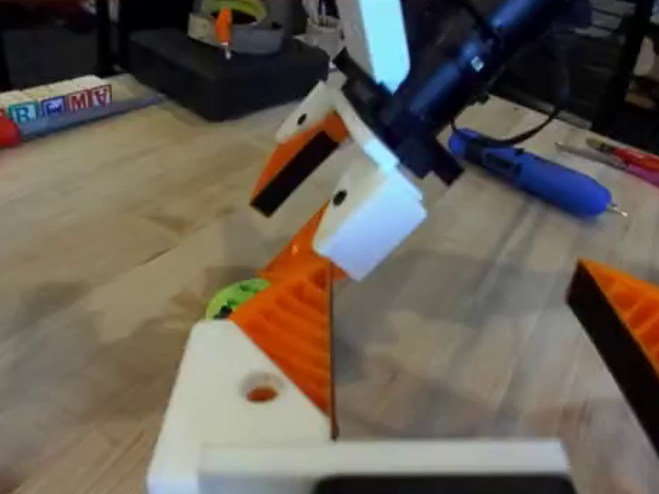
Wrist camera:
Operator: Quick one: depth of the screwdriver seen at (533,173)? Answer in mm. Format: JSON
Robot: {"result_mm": 631}
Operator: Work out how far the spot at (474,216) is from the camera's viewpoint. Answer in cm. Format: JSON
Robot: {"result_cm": 58.2}
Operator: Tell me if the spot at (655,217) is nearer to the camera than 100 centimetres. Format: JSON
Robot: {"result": true}
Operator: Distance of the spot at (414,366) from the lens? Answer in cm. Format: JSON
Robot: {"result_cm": 38.1}
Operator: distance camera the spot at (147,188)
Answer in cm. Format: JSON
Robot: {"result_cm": 50.0}
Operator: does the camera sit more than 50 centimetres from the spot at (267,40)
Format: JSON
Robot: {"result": true}
